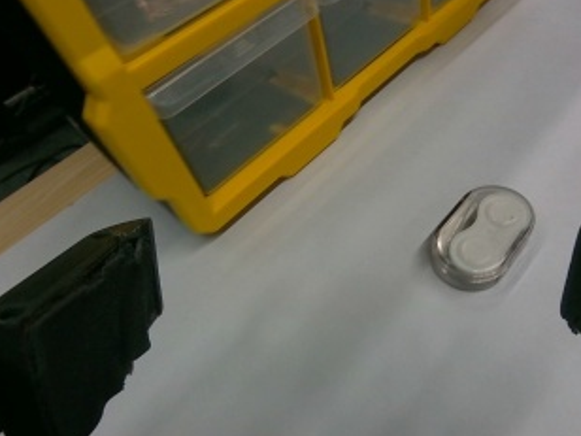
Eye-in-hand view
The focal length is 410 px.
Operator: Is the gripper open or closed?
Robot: The gripper is open, with its two dark fingers spread apart.
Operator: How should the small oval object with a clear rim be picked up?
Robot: Lower the fingers on either side of its narrower width and squeeze gently, since it lies low on the surface.
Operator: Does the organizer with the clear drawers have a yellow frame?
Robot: Yes, its frame is yellow.
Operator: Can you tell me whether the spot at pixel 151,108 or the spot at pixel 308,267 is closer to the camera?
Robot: the spot at pixel 151,108
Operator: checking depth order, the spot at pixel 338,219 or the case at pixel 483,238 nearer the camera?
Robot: the case at pixel 483,238
